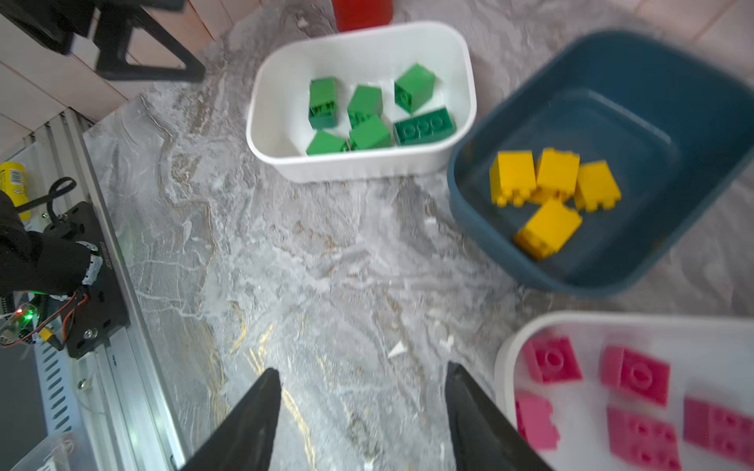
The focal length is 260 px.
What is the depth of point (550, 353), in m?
0.22
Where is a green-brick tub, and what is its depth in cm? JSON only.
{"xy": [358, 167], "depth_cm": 28.1}
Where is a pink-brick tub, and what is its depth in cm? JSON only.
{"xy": [612, 319], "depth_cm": 18.3}
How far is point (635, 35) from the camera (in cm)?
25.0
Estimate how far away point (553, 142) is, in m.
0.30
